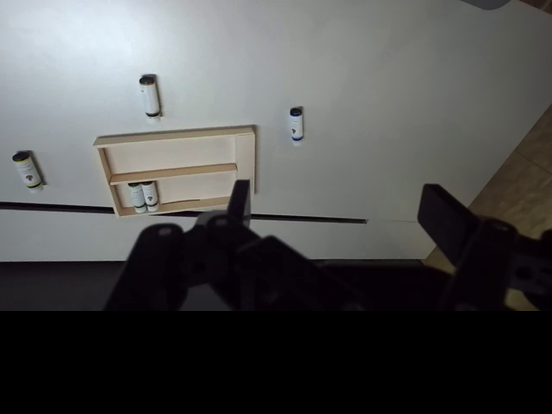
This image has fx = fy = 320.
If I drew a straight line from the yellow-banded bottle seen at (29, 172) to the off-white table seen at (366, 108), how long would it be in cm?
65.4 centimeters
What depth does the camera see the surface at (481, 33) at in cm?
64.5 centimeters
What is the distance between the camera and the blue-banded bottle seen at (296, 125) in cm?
63.8 centimeters
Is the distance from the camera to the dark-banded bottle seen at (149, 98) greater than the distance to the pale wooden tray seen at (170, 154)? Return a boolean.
false
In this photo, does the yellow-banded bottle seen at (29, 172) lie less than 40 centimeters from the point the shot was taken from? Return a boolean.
false
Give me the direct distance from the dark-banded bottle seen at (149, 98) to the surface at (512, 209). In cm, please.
300.2 centimeters
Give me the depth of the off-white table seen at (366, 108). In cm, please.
68.0 centimeters
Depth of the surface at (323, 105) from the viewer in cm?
64.9 centimeters
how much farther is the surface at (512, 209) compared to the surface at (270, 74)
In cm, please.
200.1 centimeters
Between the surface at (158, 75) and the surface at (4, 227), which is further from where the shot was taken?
the surface at (4, 227)
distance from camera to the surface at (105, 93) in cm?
52.8 centimeters
